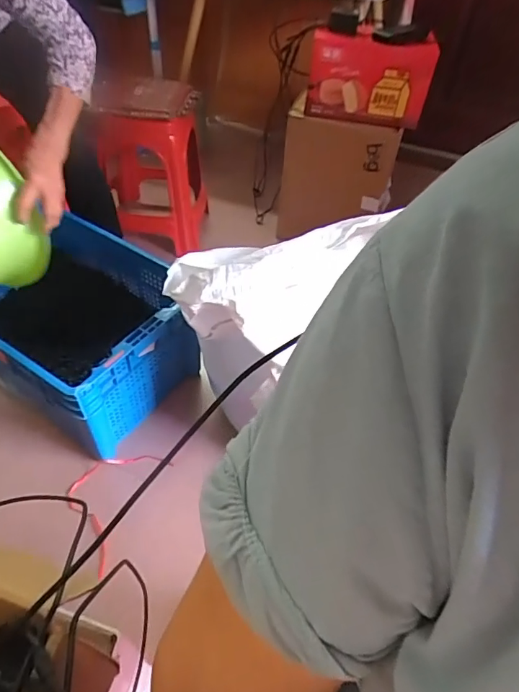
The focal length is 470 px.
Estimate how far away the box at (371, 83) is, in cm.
141.4
